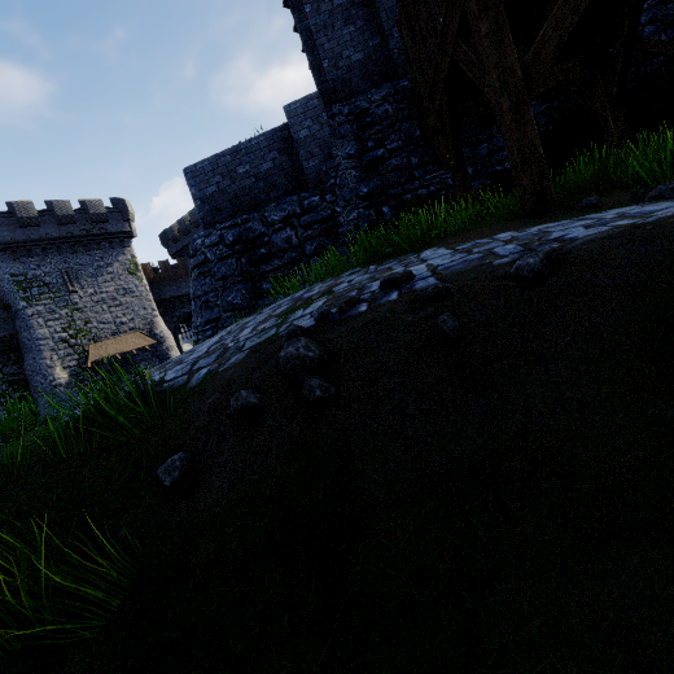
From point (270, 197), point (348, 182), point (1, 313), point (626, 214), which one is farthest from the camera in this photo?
point (1, 313)

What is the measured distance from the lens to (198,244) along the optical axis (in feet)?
36.2

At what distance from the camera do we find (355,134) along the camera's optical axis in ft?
36.0

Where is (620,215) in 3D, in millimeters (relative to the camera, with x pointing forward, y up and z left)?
(3154, 900, -2101)

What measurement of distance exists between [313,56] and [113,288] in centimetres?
2801

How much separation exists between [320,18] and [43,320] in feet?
95.6

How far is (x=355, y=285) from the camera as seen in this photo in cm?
411

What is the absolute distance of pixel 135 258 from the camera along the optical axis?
36.3 metres

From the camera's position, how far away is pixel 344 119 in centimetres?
1088

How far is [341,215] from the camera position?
10.6 m

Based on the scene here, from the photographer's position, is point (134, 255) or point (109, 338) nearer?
point (109, 338)

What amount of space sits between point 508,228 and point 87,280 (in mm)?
36038

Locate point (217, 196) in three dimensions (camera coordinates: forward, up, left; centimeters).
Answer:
(1175, 398, 340)

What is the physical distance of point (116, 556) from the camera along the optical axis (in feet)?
8.02

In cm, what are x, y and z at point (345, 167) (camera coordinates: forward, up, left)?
(1074, 434, -21)

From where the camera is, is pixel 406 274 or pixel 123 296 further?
pixel 123 296

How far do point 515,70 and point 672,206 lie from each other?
113 inches

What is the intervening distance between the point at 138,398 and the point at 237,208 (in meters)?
9.53

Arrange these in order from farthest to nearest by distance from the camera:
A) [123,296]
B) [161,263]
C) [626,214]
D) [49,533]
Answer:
[161,263] > [123,296] > [626,214] > [49,533]

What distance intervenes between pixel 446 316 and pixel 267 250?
910cm

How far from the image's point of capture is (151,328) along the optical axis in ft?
118

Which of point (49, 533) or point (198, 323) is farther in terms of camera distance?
point (198, 323)

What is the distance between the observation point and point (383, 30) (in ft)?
37.1
